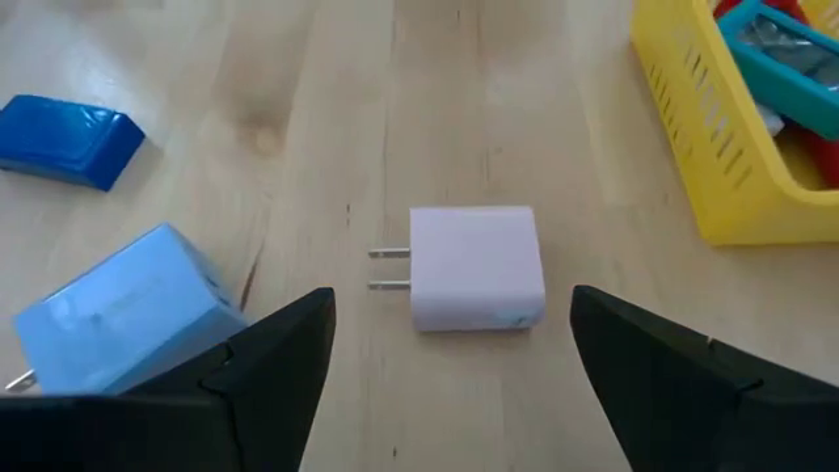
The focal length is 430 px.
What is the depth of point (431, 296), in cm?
13.3
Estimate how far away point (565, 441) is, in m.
0.135
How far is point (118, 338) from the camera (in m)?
0.131
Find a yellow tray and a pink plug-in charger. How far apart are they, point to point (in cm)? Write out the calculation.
Yellow tray: at (715, 144), depth ≈ 14.8 cm
Pink plug-in charger: at (475, 266), depth ≈ 13.5 cm
Difference in the image plane ≈ 9.6 cm
Depth difference = 14.8 − 13.5 = 1.3 cm
Straight-line distance = √(difference in the image plane² + depth difference²) = √(9.6² + 1.3²) = 9.7 cm
